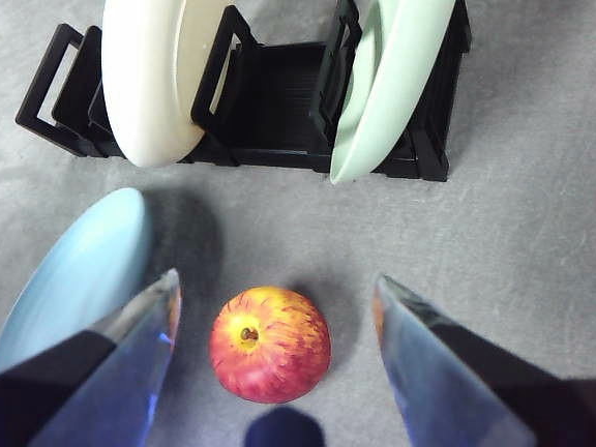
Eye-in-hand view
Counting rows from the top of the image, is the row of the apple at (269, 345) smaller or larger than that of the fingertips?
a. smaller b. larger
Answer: b. larger
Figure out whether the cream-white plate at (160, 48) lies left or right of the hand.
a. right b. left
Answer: b. left
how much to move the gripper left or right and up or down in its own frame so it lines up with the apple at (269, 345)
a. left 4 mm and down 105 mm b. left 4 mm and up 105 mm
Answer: a. left 4 mm and down 105 mm
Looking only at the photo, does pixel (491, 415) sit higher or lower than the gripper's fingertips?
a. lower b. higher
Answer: a. lower
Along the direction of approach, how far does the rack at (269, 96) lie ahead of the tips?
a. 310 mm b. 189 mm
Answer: a. 310 mm
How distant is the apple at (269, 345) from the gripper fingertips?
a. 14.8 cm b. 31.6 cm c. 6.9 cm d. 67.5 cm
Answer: a. 14.8 cm
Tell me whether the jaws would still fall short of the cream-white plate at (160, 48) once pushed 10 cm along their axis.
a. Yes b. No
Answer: a. Yes
